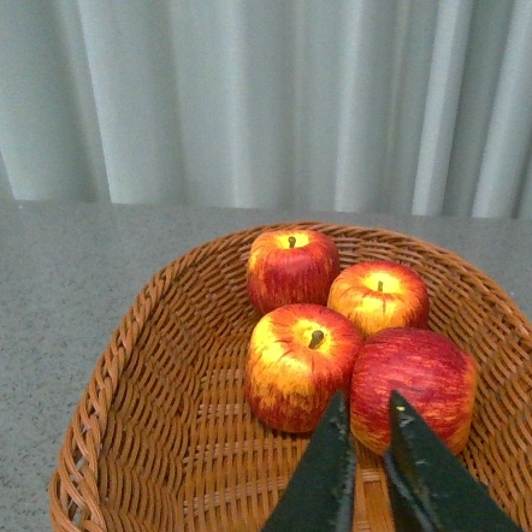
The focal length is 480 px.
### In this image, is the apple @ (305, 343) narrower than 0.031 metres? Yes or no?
no

